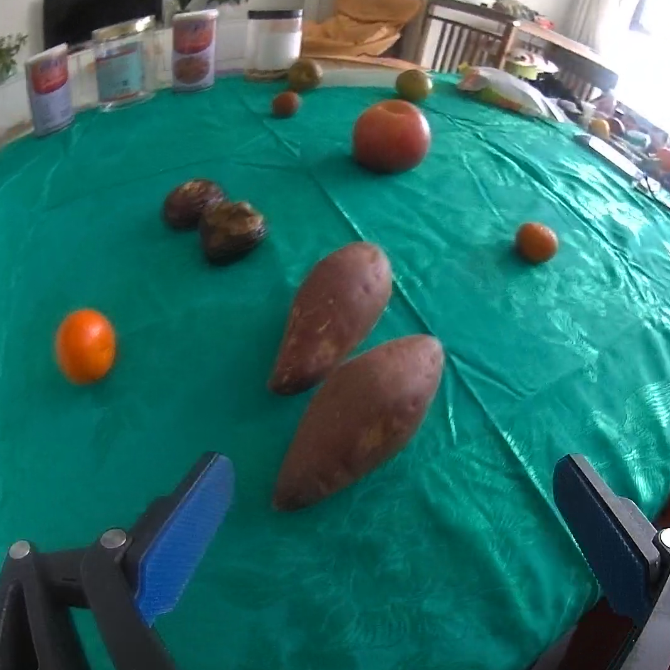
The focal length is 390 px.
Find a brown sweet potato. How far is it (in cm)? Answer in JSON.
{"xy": [371, 406], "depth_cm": 13.4}
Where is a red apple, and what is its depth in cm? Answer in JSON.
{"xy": [391, 137], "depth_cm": 27.3}
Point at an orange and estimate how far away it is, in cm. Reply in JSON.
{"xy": [85, 339], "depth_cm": 13.2}
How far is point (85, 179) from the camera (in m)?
0.243
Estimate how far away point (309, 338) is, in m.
0.156
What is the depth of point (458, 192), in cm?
31.1
